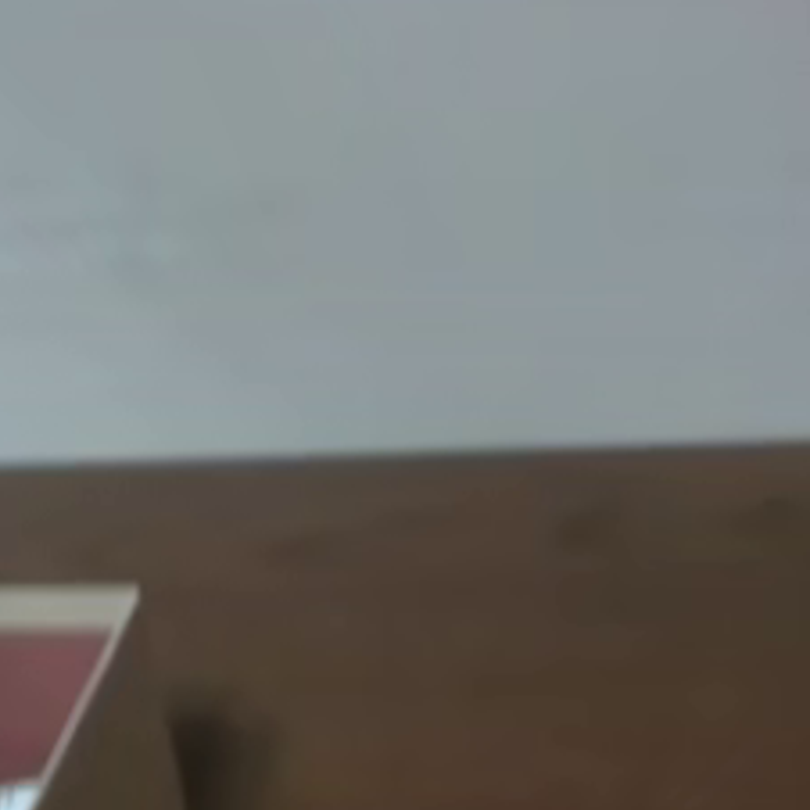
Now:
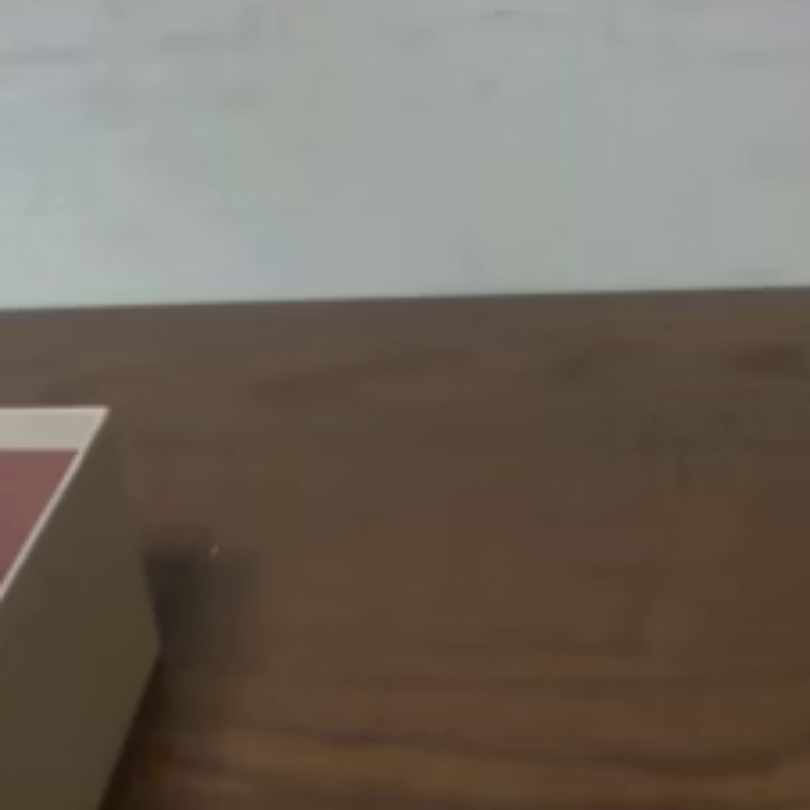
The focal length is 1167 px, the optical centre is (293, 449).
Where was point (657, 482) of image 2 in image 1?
[663, 643]
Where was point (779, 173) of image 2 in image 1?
[769, 337]
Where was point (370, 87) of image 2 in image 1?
[379, 260]
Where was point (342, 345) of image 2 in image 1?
[355, 503]
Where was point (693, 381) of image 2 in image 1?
[694, 539]
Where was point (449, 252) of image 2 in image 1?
[457, 412]
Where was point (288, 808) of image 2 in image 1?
out of view
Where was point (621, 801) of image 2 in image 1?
out of view
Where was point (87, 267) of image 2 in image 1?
[109, 426]
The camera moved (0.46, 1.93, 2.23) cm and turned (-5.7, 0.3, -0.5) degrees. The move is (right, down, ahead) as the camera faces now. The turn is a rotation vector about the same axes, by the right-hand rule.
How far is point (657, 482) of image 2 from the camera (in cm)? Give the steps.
Same point in image 1: (663, 643)
Lens distortion: small
With the camera's turn undone = (663, 643) rotated by (5.7, -0.3, 0.5) degrees = (651, 528)
Shift in y = 528 - 482 = 46 px
Pixels from centre = 528 - 449 = 79 px
Depth = (focal length * move down - pixels from centre * move ahead) / shift = (1167 * 1.93 - 79 * 2.23) / 46 = (2252.31 - 176.17) / 46 = 2076.14 / 46 = 45.1 cm
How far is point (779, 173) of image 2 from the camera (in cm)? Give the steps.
Same point in image 1: (769, 337)
Lens distortion: small
With the camera's turn undone = (769, 337) rotated by (5.7, -0.3, 0.5) degrees = (770, 223)
Shift in y = 223 - 173 = 50 px
Pixels from centre = 223 - 449 = -226 px
Depth = (focal length * move down - pixels from centre * move ahead) / shift = (1167 * 1.93 - (-226) * 2.23) / 50 = (2252.31 - (-503.98)) / 50 = 2756.29 / 50 = 55.1 cm
